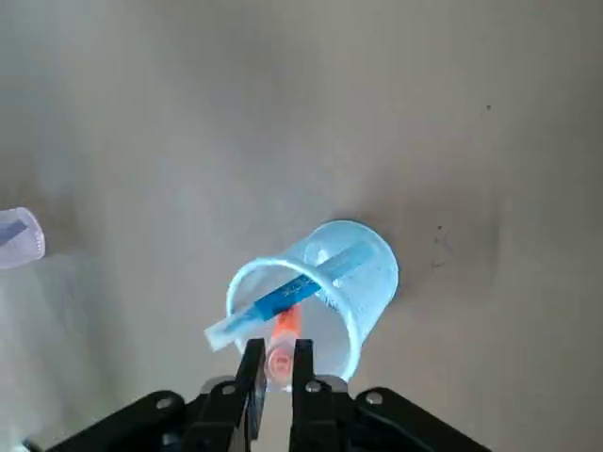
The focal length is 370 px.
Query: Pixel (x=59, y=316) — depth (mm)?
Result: Approx. 561 mm.
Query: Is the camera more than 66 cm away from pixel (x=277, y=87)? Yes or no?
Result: No.
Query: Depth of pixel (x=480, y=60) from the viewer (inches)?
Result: Approx. 8.5 in.
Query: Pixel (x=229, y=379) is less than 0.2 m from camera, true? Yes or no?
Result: Yes.
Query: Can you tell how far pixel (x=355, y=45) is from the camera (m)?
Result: Approx. 0.248 m.
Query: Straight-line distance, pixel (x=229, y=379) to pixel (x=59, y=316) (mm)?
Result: Approx. 575 mm.
